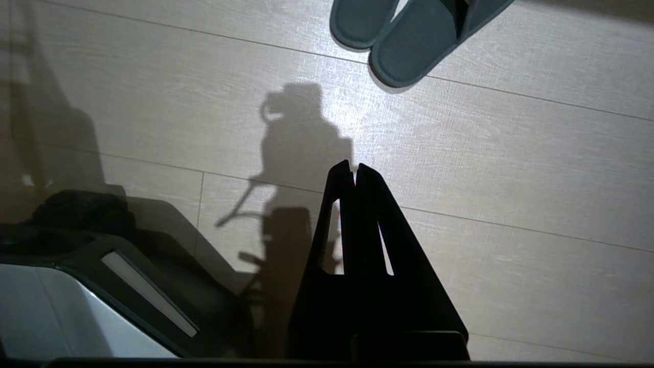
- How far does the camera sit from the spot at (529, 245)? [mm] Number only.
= 524
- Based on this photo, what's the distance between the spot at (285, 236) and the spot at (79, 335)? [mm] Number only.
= 287
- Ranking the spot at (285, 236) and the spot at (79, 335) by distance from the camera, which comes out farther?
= spot at (285, 236)
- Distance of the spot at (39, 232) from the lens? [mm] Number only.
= 315
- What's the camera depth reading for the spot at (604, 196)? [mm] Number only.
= 506
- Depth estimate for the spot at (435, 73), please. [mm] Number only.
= 468
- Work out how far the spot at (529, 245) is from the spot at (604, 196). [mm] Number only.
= 135
